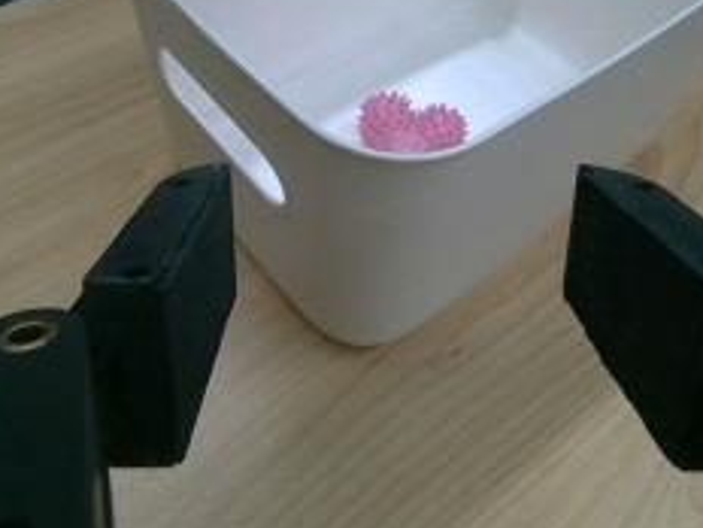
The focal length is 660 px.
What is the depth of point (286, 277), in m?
0.281
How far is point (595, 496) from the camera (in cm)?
26.7
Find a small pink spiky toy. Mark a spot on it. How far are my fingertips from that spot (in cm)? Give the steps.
Where the fingertips would meet: pixel (395, 220), depth ≈ 11.4 cm
Small pink spiky toy: pixel (413, 122), depth ≈ 33.8 cm
Ahead = object depth − fingertip depth = 33.8 − 11.4 = 22.4 cm
Right of the fingertips ≈ 2.8 cm
Down from the fingertips ≈ -3.5 cm
Distance = √(ahead² + right² + down²) = √(22.4² + 2.8² + (-3.5)²) = 22.8 cm
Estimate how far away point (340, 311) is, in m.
0.264
